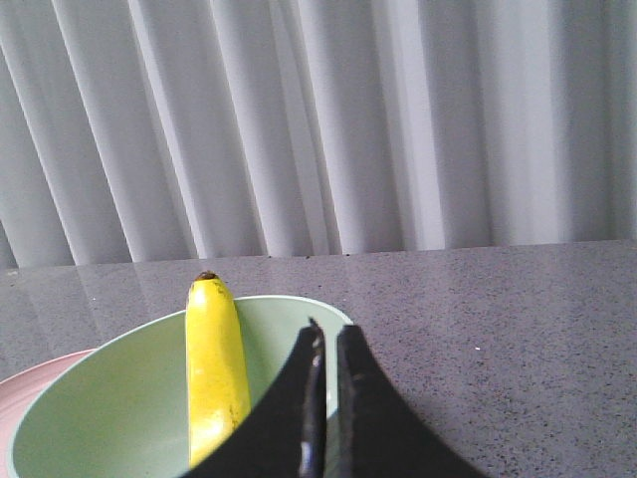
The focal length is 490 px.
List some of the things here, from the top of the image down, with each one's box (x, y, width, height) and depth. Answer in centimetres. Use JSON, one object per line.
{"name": "yellow toy banana", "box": [185, 271, 65, 196], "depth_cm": 32.2}
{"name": "light green bowl", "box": [7, 296, 343, 182], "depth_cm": 33.7}
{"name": "pink plate", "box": [0, 350, 92, 128], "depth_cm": 47.7}

